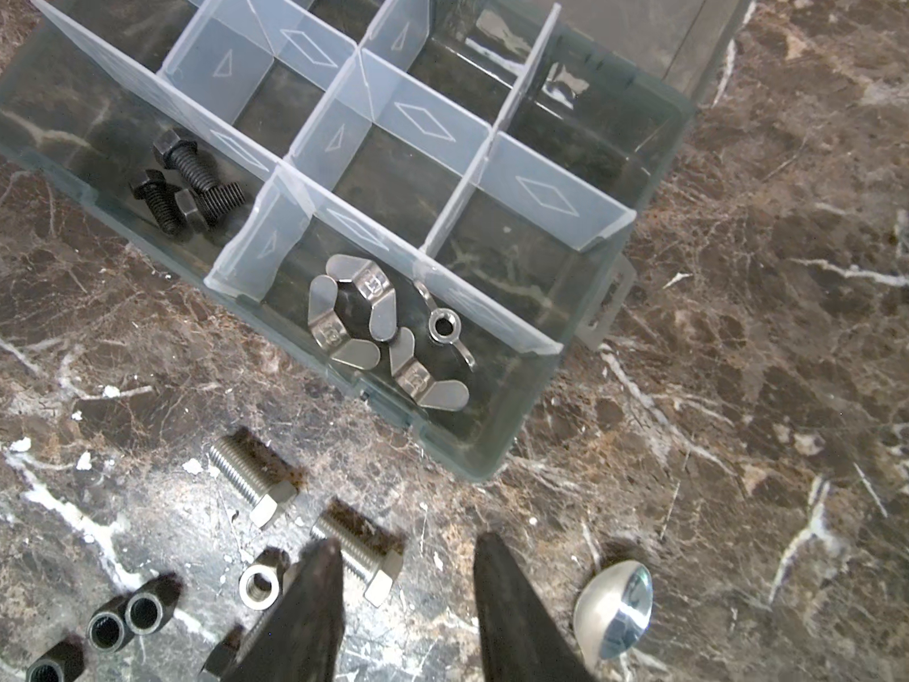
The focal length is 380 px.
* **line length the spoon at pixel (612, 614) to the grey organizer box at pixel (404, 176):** 25 centimetres
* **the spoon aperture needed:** 4 centimetres
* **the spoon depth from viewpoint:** 19 centimetres
